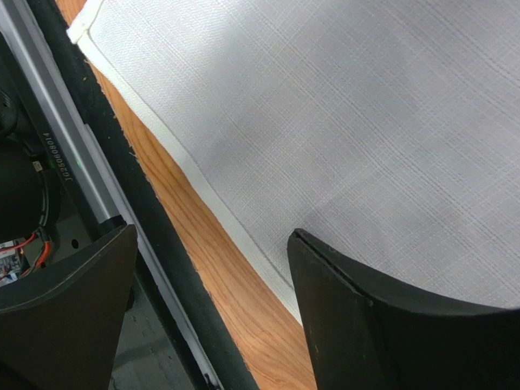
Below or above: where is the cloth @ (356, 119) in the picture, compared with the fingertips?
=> above
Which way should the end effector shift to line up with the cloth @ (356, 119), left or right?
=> right
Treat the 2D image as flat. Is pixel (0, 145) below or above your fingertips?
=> above
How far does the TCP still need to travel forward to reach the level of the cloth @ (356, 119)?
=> 0.024 m
